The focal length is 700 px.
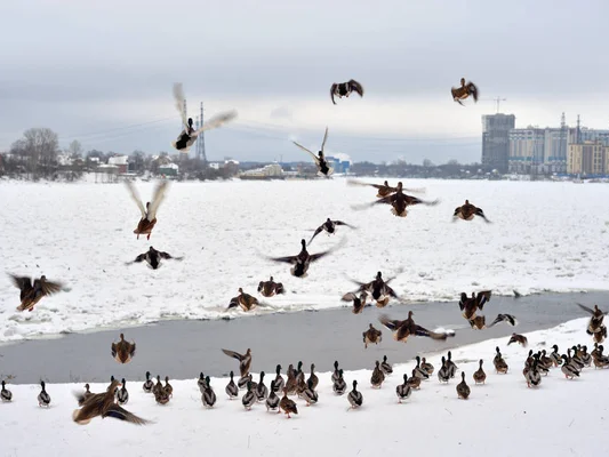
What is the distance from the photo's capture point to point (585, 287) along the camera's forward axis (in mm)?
21455

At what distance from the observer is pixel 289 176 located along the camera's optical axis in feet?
28.9

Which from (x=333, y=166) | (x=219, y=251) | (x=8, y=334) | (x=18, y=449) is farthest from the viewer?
(x=219, y=251)

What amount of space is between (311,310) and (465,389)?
375 inches

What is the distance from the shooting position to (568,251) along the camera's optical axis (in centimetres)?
2697

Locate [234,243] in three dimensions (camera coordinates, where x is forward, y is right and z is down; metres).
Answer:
(27.43, -2.72, 0.60)

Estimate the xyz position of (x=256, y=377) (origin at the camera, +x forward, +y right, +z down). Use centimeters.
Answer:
(1138, -78, 242)

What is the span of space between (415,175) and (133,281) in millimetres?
9150

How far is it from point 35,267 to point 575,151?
32.2 meters

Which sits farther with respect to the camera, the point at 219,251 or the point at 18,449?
the point at 219,251

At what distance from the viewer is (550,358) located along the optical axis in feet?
36.0

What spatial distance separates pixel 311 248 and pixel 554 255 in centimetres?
914

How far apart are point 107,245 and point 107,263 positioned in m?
3.39

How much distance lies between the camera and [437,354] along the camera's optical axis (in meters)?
14.1

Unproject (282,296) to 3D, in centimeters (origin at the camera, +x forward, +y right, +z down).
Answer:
(2010, -62, 195)

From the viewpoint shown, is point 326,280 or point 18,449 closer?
point 18,449

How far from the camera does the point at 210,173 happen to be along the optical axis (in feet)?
37.4

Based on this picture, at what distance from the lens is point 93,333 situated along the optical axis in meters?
15.7

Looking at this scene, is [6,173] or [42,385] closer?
[42,385]

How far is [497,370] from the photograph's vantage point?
35.4 ft

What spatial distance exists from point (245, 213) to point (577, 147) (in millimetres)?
20430

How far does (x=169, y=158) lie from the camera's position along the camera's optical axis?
17.6 feet

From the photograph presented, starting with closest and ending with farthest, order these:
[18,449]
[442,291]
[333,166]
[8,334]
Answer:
[333,166] → [18,449] → [8,334] → [442,291]
